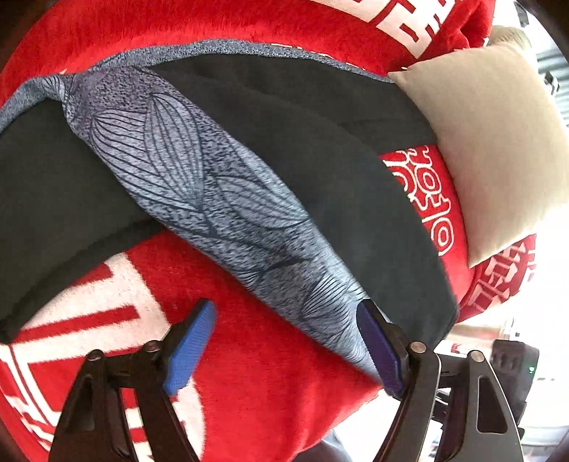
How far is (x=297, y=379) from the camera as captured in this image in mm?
146

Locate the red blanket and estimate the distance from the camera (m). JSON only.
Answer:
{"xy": [266, 375], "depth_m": 0.139}

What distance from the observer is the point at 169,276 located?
0.129 m

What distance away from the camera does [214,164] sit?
4.66 inches

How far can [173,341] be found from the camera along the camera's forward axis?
0.233ft

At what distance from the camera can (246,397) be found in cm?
13.0

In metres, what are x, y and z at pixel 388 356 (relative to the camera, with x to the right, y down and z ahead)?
(0.041, 0.049, 0.071)

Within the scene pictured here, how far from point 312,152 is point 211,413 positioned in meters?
0.207

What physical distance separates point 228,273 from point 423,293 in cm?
18.6

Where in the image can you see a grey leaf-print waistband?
(212,198)

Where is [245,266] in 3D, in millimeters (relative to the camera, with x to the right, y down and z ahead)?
(-23, 21, 133)

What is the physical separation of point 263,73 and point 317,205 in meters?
0.143

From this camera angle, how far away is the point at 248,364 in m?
0.136

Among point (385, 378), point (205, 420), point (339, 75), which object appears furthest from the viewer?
point (339, 75)

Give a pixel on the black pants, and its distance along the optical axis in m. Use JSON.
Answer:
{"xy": [320, 147], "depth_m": 0.154}

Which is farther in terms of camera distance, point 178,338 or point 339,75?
point 339,75

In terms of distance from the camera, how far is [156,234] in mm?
128

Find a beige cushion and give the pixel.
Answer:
[501, 147]

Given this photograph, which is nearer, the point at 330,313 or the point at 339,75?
the point at 330,313

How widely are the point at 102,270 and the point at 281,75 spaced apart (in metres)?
0.224

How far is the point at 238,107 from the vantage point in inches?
5.25
